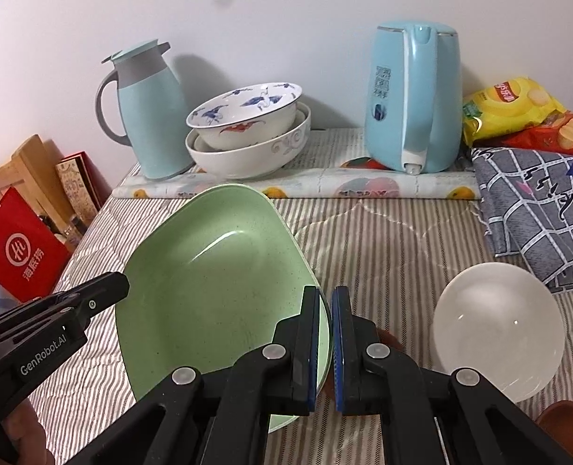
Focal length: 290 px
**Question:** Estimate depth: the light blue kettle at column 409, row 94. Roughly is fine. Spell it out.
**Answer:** Two hundred forty-six millimetres.

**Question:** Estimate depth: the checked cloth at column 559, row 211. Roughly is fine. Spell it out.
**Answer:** Two hundred twenty-eight millimetres.

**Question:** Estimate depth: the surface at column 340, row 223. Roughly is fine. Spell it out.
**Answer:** Three hundred forty-three millimetres.

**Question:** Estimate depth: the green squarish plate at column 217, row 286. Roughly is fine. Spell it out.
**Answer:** One hundred seventy-six millimetres.

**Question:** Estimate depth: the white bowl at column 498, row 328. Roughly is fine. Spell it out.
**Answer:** One hundred ninety-nine millimetres.

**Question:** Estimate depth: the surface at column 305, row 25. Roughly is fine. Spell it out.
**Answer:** Three hundred seventy-five millimetres.

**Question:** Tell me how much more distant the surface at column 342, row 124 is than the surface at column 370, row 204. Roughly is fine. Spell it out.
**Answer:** One hundred forty-one millimetres.

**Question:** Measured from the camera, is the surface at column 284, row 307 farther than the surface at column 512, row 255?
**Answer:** No.

